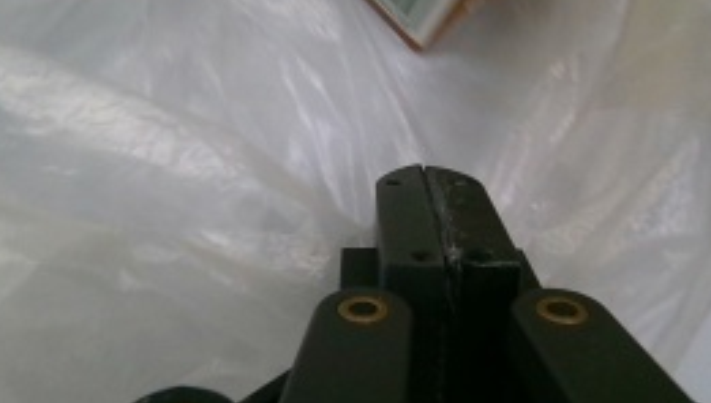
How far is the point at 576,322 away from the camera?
2.85 inches

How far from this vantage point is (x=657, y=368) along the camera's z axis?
6.3cm

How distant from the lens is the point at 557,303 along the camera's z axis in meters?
0.077

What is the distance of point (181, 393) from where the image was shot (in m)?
0.064

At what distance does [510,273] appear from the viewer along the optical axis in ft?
0.270

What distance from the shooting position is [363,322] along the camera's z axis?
74 millimetres

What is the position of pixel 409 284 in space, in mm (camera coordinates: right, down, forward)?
(8, 12, 83)

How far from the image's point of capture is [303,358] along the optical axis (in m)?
0.067

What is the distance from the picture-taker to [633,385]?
60mm

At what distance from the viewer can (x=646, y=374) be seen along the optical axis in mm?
62

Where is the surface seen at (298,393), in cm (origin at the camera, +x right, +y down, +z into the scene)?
(-0.6, 2.0, 6.1)
